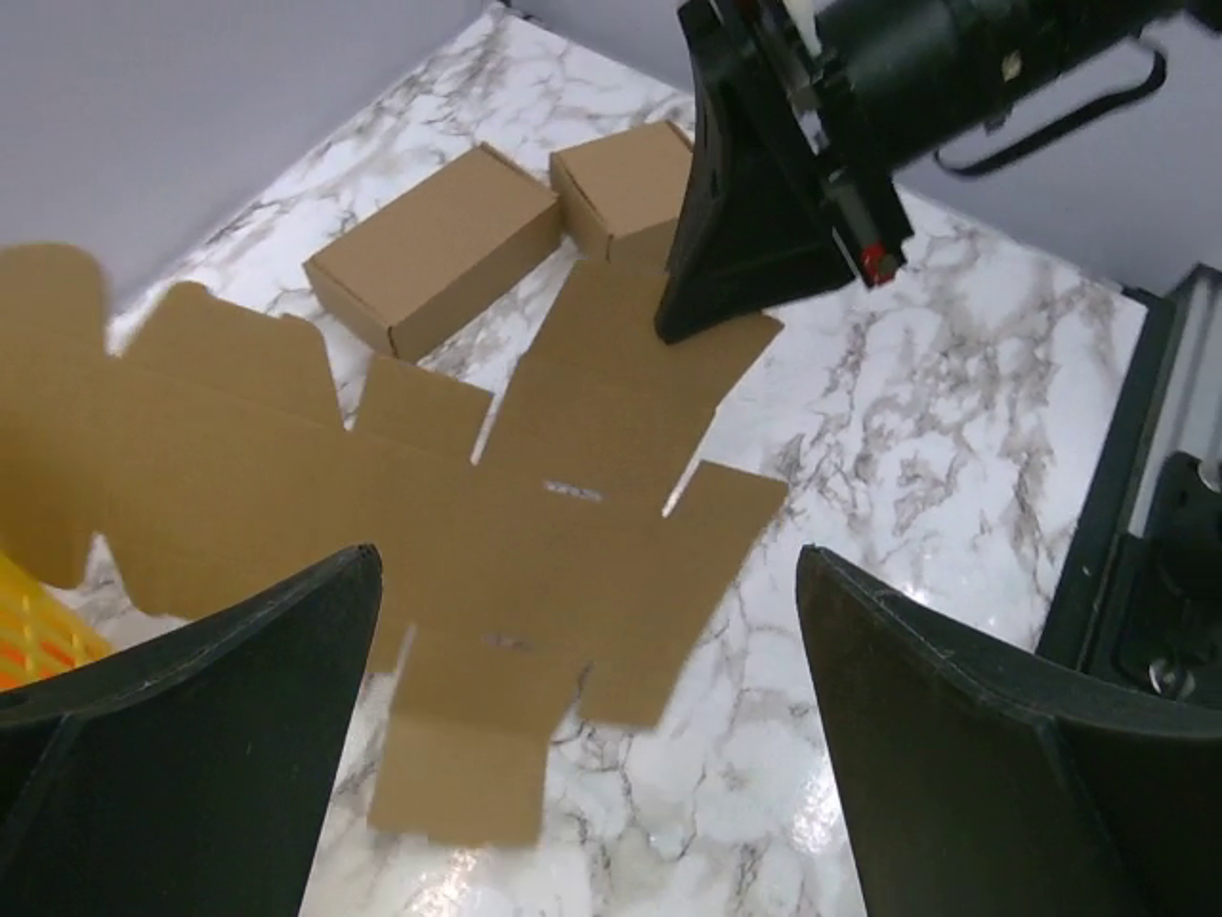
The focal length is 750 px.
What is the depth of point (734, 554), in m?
0.405
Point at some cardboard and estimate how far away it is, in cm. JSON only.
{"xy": [201, 449], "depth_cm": 32.2}
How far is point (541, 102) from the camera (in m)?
0.719
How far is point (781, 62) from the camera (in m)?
0.209
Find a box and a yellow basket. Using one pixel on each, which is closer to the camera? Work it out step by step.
Box: at (413, 272), depth ≈ 54.6 cm
Yellow basket: at (48, 640), depth ≈ 36.5 cm
Compare the depths: 36.5 < 54.6
Closer: yellow basket
